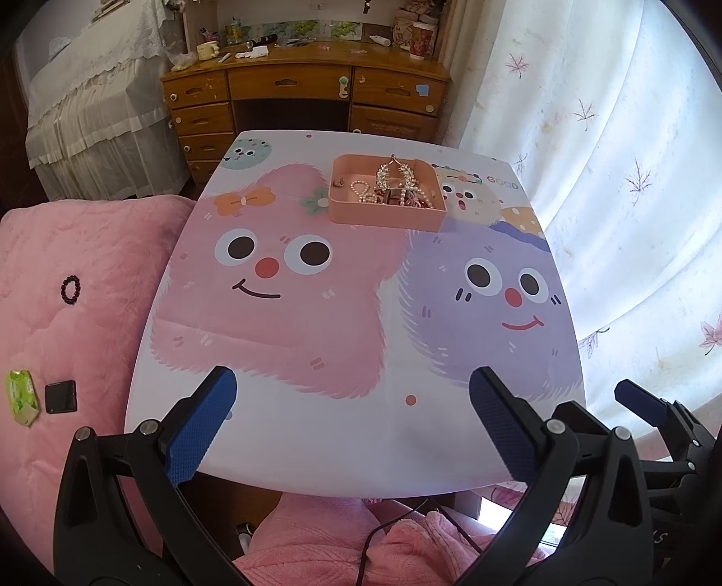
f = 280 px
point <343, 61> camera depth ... 74.5cm.
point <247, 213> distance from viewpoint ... 42.4cm.
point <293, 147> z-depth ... 52.8cm.
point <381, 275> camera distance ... 38.3cm.
